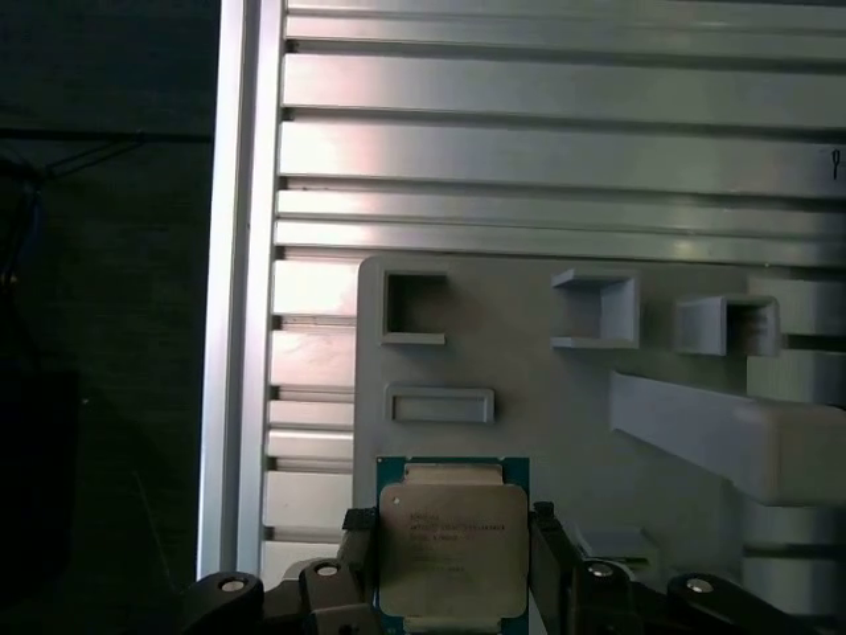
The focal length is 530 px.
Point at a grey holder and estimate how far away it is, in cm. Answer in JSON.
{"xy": [600, 296], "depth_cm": 29.0}
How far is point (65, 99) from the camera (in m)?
1.163
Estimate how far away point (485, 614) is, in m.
0.148
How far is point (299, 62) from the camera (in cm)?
30.1
